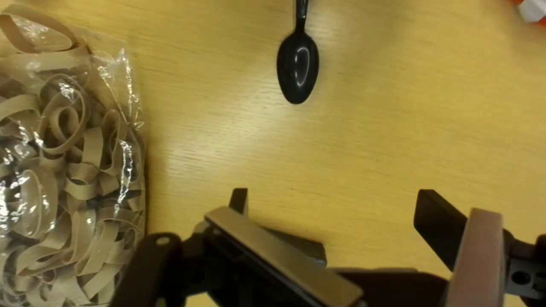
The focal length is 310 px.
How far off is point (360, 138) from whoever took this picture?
About 31 centimetres from the camera.
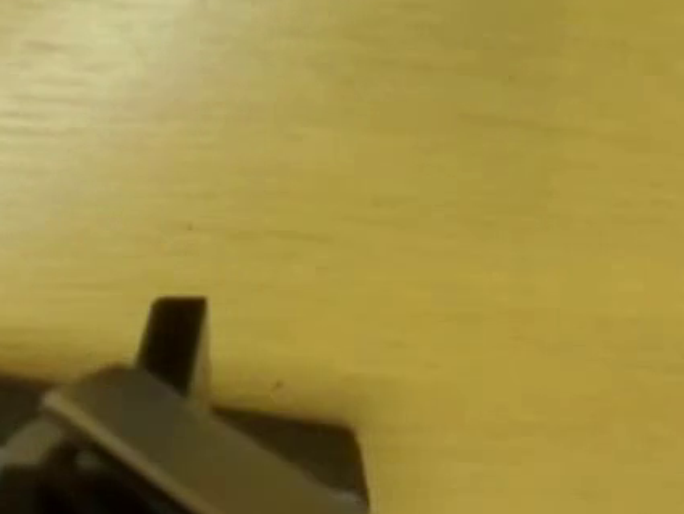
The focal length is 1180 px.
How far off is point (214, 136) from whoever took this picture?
About 30 centimetres from the camera.
